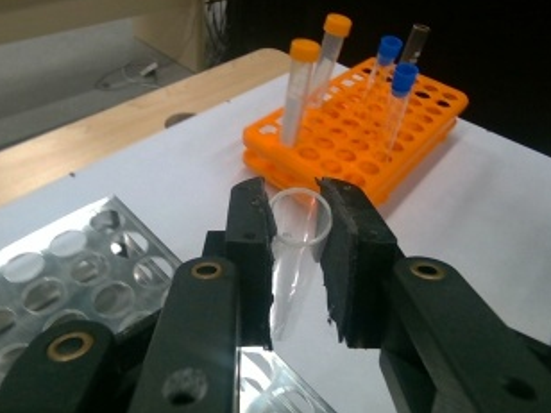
Point [321, 345] vs point [88, 226]: is the first one nearer the camera? No
Which lies at a shorter distance from the camera: point [308, 399] or point [432, 285]? Reply in plain English. It looks like point [432, 285] is nearer.
Distance, point [337, 33] to point [517, 252]? No need to be exact. Reply in plain English. Close to 0.24 m.
Camera-to-point [517, 252] range? No need to be exact. Reply in plain English. It's roughly 0.34 m from the lens.
How far is it from point [321, 345] over to point [256, 256]? No need to be exact. Reply in plain English. About 0.20 m.
delta depth point [337, 33] vs point [256, 256]? No need to be exact. Reply in plain English. Close to 0.25 m.
